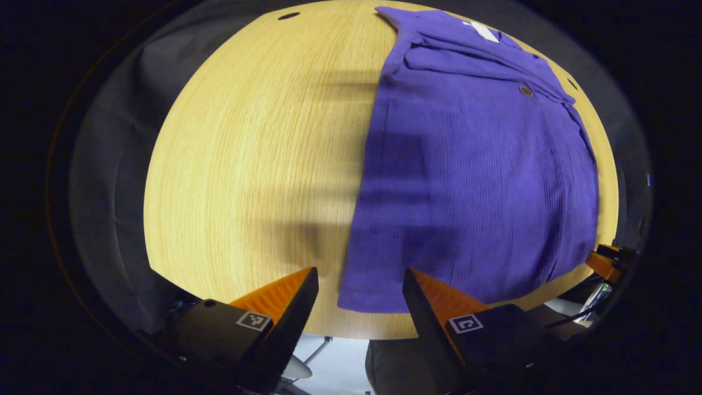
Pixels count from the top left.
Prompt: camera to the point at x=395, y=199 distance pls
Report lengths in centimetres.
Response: 15.0 centimetres

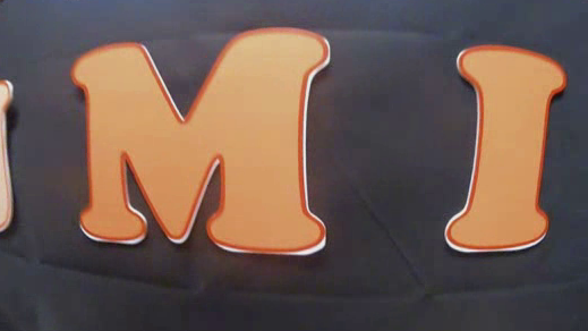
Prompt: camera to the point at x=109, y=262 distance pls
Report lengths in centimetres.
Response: 49.5 centimetres

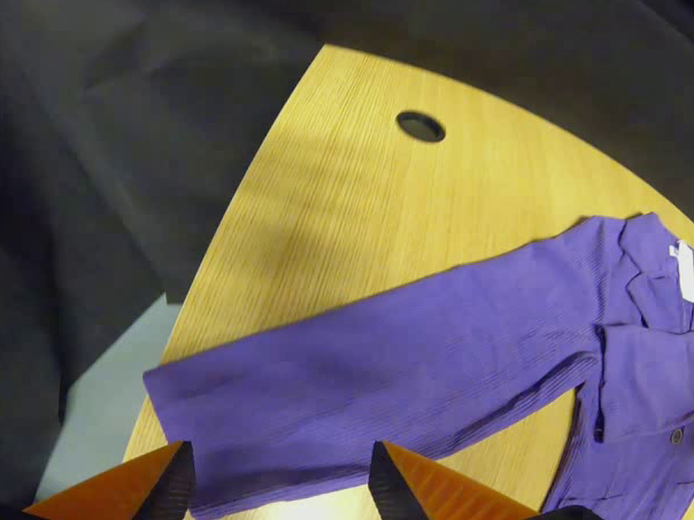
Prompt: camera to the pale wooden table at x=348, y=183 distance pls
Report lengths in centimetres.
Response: 31.2 centimetres

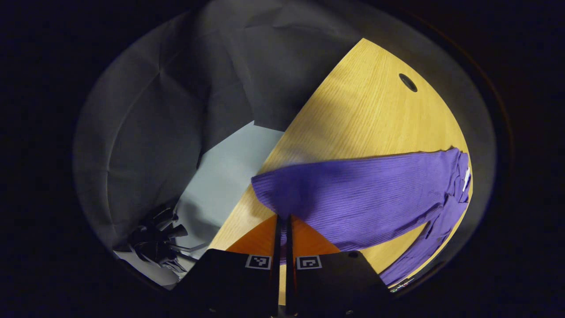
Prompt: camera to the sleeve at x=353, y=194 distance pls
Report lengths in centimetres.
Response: 13.7 centimetres

